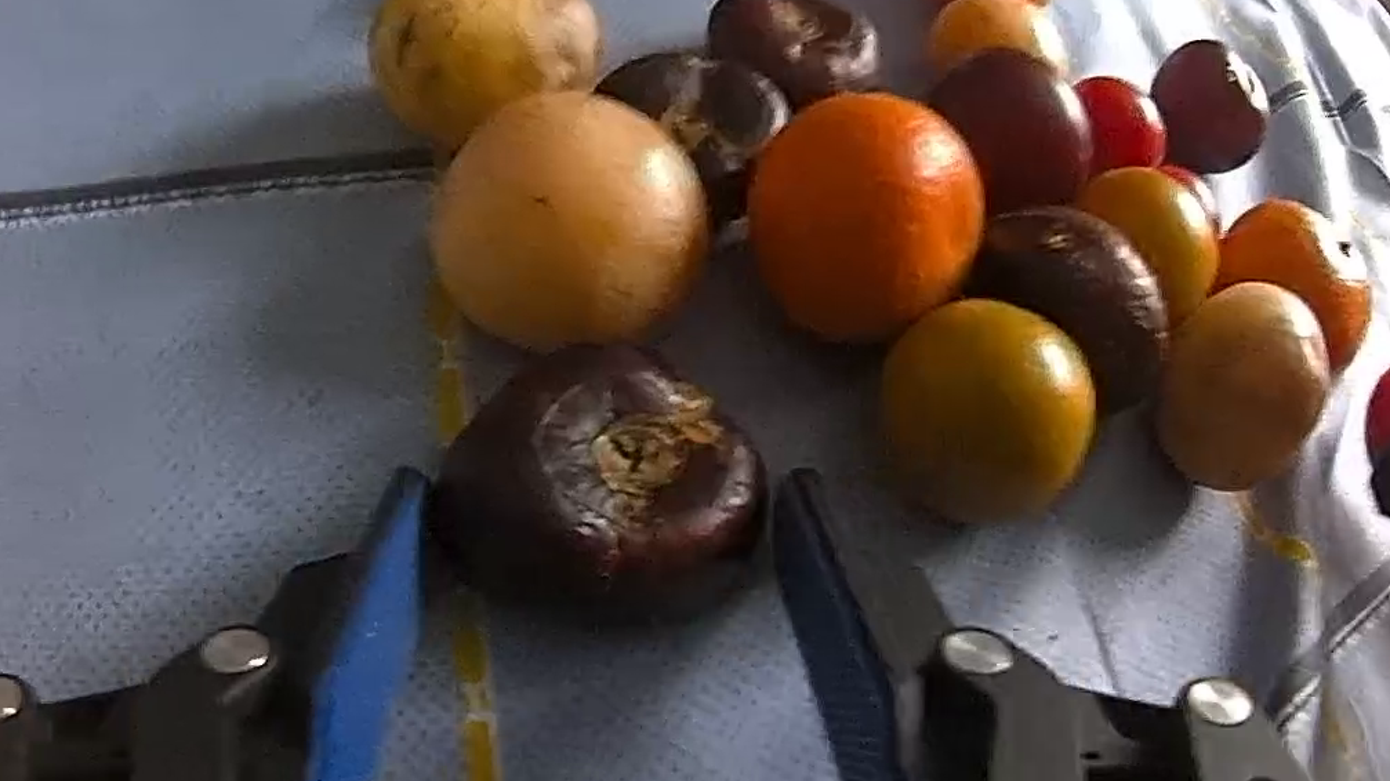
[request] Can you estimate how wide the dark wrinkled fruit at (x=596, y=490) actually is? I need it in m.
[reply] 0.046
